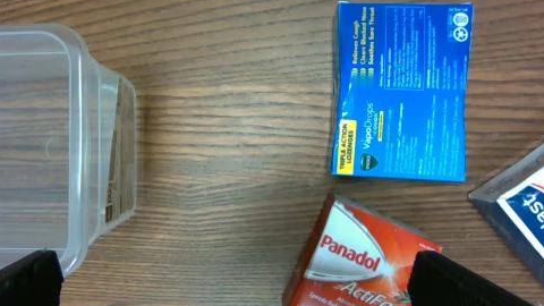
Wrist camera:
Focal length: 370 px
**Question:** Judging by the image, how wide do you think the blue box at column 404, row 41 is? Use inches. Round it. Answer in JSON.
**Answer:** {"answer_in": 3}

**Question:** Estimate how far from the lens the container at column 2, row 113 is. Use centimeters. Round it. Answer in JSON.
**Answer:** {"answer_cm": 30}

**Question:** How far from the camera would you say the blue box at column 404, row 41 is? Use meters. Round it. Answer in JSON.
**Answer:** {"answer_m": 0.23}

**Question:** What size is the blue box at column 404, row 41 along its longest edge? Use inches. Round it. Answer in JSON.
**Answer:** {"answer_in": 4}

